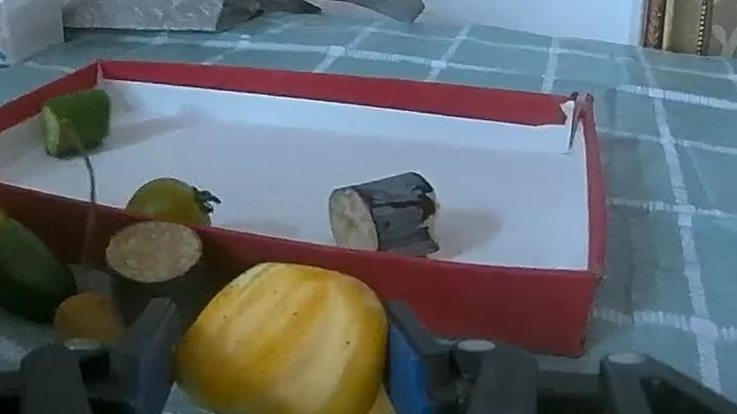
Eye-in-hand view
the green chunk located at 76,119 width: 3.8 cm
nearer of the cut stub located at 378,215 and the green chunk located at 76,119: the cut stub
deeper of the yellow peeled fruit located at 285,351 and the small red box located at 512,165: the small red box
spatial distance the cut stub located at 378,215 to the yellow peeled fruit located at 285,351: 15.4 cm
